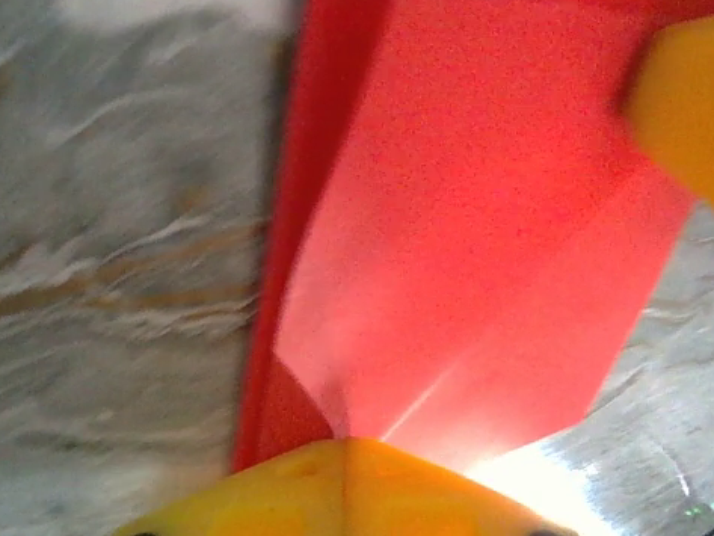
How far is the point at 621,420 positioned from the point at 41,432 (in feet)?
0.51

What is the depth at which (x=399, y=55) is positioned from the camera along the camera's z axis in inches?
2.51

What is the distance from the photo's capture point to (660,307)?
14.3cm

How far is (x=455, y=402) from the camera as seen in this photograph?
0.363ft

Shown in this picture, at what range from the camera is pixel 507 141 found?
8.0cm

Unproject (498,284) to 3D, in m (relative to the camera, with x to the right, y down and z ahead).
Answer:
(0.023, 0.003, 0.098)

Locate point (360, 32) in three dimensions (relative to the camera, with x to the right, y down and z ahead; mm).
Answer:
(0, -24, 60)

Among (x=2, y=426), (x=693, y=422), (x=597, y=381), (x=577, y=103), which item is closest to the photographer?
(x=2, y=426)

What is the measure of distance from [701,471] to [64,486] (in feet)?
0.91

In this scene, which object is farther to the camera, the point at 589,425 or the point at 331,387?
the point at 589,425

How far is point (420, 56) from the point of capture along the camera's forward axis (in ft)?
0.21

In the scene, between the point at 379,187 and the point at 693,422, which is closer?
the point at 379,187

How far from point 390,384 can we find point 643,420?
123 mm

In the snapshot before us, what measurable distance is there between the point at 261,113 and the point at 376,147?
1.5cm

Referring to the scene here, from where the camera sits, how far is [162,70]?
0.169 ft

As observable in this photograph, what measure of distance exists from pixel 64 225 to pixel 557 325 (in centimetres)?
9.3

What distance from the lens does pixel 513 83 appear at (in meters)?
0.07

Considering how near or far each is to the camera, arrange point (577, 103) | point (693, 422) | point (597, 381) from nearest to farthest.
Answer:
point (577, 103) → point (597, 381) → point (693, 422)

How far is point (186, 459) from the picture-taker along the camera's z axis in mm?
80

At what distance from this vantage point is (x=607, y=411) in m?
0.16

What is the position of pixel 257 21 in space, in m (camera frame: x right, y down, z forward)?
(-0.009, -0.023, 0.054)

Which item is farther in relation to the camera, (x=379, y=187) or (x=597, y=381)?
(x=597, y=381)
